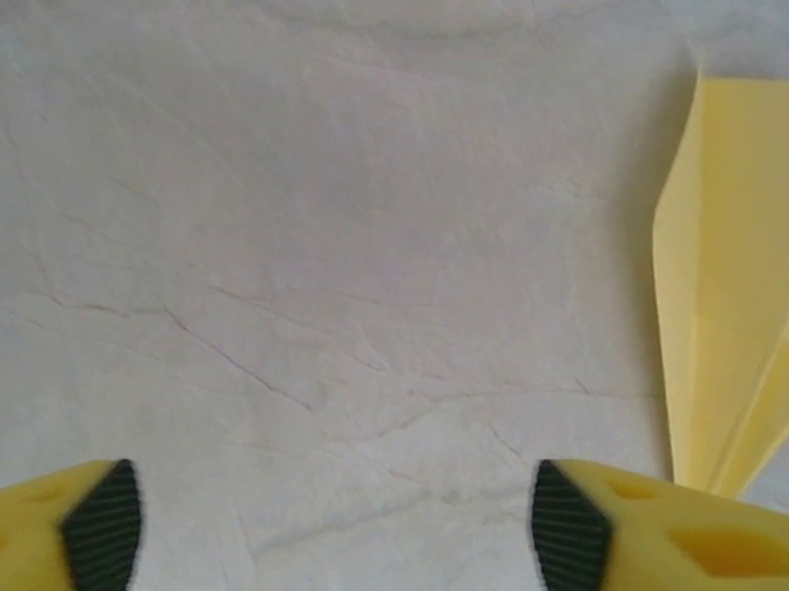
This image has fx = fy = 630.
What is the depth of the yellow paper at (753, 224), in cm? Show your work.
Physical size ≈ 16.7 cm
Edges: (753, 81), (753, 477)
Size in the image = 477 - 81 = 396 px
Depth = focal length × physical size / size in the image = 630 × 16.7 / 396 = 26.6 cm
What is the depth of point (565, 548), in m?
0.081
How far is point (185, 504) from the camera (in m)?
0.205
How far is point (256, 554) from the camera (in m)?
0.210
